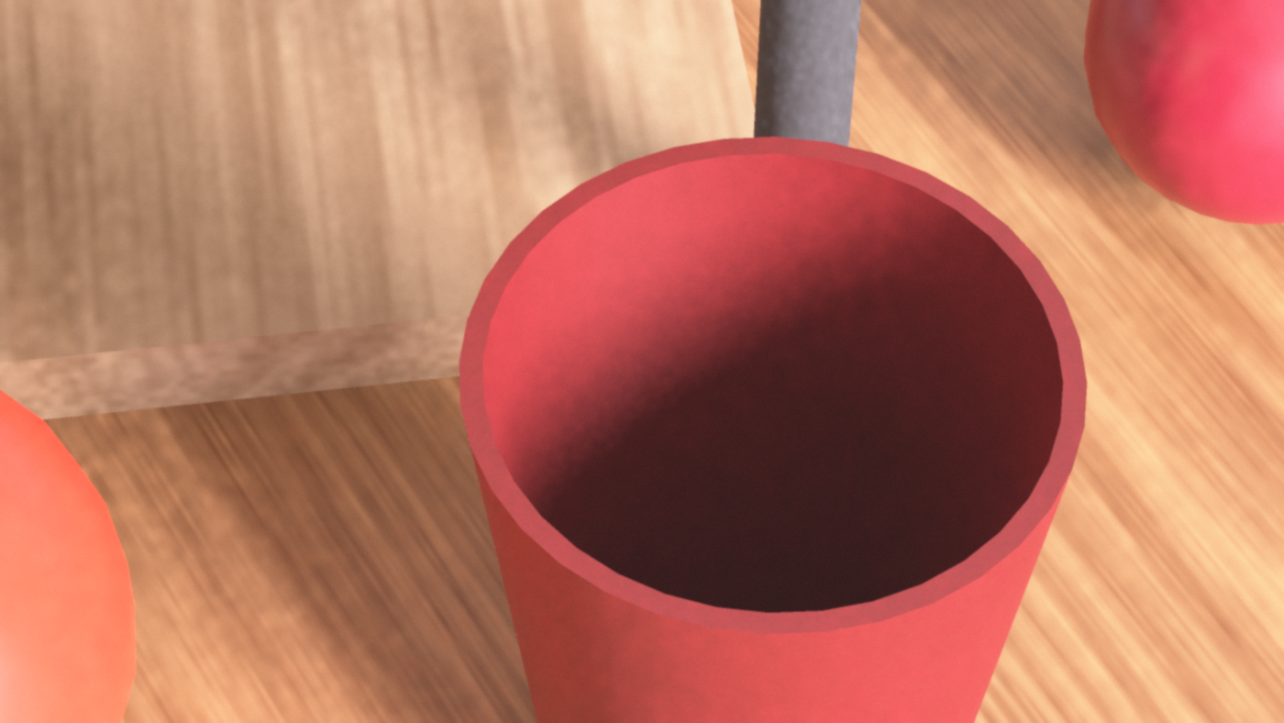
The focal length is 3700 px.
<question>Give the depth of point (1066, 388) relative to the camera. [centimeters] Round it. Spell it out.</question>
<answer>forty-six centimetres</answer>
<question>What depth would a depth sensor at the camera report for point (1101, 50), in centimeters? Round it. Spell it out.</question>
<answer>fifty-nine centimetres</answer>
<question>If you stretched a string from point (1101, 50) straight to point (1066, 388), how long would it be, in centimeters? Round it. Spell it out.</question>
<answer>fourteen centimetres</answer>
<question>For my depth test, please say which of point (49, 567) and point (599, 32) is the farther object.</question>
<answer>point (599, 32)</answer>
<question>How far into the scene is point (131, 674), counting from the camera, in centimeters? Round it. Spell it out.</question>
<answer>fifty-one centimetres</answer>
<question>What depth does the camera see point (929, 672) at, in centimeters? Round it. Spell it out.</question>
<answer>forty-six centimetres</answer>
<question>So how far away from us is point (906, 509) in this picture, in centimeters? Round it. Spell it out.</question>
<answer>fifty-two centimetres</answer>
